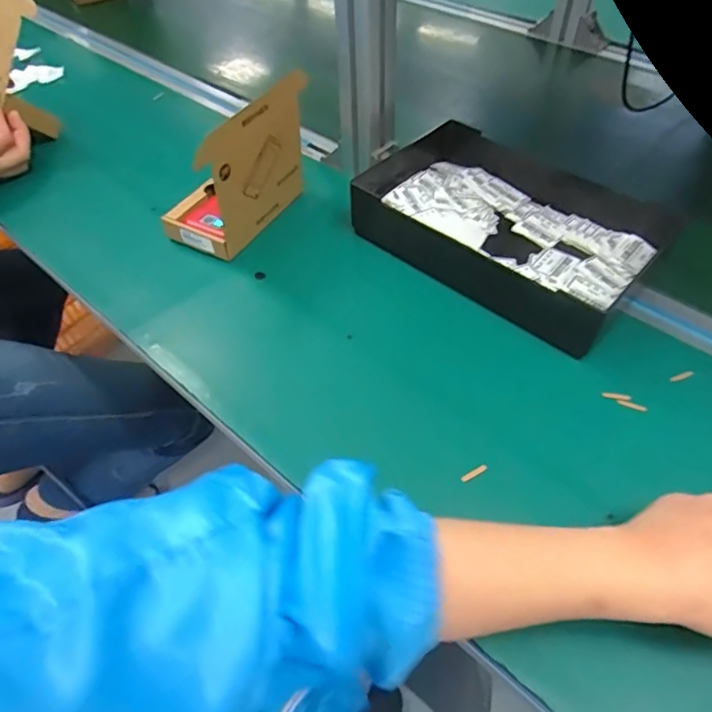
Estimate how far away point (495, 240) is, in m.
0.49
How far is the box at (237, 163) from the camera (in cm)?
52.4
